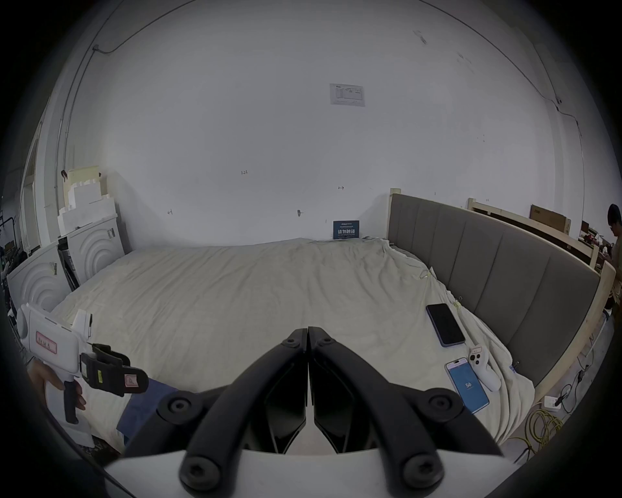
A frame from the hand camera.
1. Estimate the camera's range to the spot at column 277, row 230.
120.9 centimetres.
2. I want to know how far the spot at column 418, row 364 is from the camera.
32.9 centimetres.
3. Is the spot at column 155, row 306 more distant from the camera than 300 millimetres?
Yep.
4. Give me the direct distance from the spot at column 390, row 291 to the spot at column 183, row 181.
140.9 centimetres.
